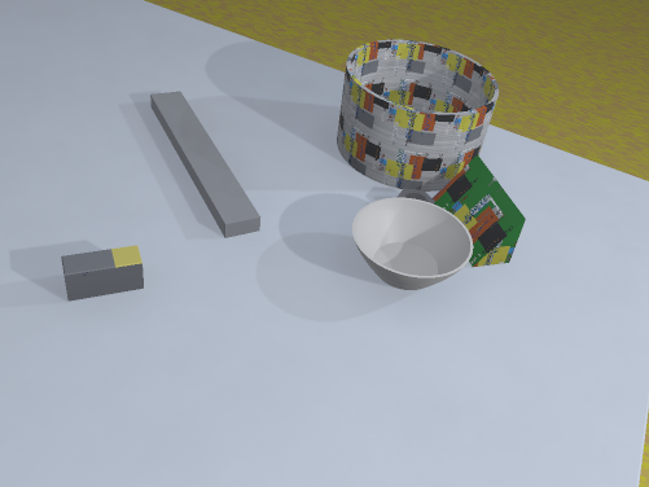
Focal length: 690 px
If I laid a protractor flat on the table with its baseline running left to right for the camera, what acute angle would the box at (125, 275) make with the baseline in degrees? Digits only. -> 21
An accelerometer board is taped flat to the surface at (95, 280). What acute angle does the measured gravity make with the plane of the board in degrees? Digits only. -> 0
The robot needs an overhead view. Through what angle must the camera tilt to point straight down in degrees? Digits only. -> 49
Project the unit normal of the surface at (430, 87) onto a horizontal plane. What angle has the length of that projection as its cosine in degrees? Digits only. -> 1
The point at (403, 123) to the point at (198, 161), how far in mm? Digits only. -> 188
